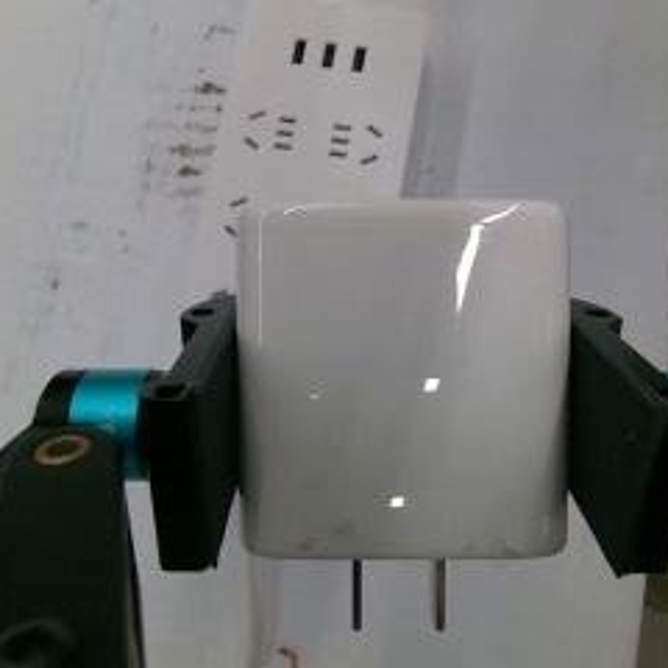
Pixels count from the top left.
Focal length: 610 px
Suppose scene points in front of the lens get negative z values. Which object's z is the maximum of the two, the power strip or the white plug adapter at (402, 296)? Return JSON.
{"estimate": "the white plug adapter"}
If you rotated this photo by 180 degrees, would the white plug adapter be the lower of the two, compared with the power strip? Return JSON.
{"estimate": "no"}
